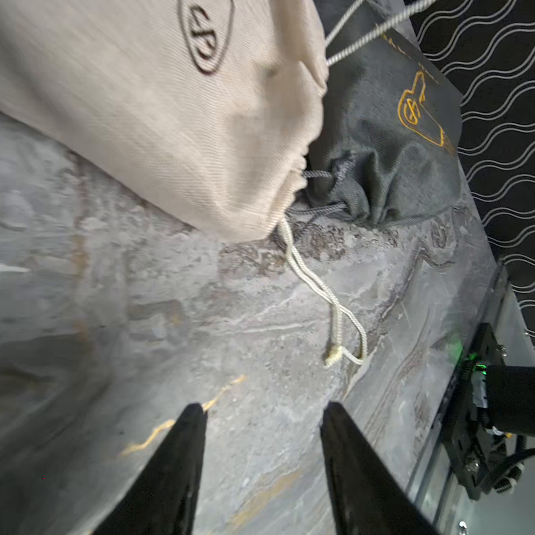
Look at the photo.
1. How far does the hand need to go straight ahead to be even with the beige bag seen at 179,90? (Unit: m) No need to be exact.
It's 0.06 meters.
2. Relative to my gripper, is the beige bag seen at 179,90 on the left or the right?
For the beige bag seen at 179,90, it's left.
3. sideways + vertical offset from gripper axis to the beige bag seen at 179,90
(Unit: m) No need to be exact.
It's 0.03 meters left and 0.09 meters up in the gripper's frame.
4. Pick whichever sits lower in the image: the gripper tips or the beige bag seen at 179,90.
The gripper tips are lower in the image.
